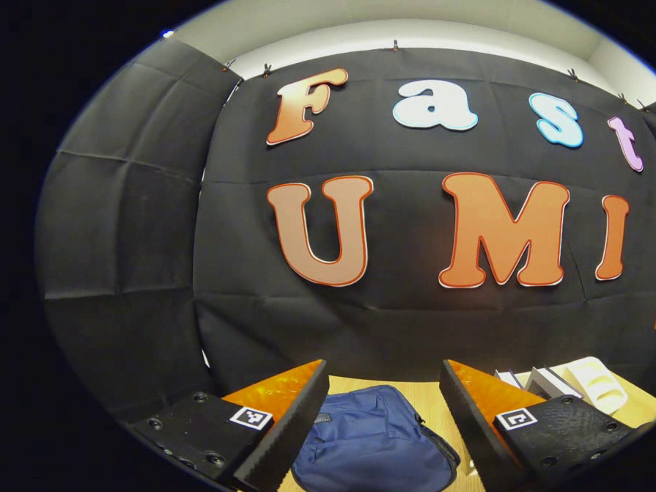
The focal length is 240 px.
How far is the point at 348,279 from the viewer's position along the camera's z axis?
626mm

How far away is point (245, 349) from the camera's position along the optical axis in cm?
73.9

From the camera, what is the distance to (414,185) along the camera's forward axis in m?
0.544

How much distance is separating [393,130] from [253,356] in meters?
0.949

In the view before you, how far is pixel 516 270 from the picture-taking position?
45.5 centimetres

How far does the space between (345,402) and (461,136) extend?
834mm

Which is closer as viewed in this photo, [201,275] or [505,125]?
[505,125]

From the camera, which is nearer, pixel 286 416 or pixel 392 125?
pixel 286 416

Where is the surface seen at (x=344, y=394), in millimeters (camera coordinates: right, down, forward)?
(16, 409, 465)

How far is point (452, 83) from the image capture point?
1.638 ft

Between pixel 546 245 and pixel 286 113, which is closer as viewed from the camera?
pixel 546 245

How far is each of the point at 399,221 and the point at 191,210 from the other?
0.725m

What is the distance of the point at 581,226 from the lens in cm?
36.8

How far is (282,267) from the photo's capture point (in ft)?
2.281

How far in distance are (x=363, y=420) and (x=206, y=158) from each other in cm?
107.2

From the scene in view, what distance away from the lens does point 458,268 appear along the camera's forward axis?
0.517 metres

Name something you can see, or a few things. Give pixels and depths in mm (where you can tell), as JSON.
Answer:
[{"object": "wooden table", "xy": [428, 399], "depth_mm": 513}, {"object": "bookshelf", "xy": [554, 383], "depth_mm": 192}, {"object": "blue schoolbag", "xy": [373, 450]}]

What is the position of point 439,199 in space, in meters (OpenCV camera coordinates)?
(0.272, -0.136, 0.524)
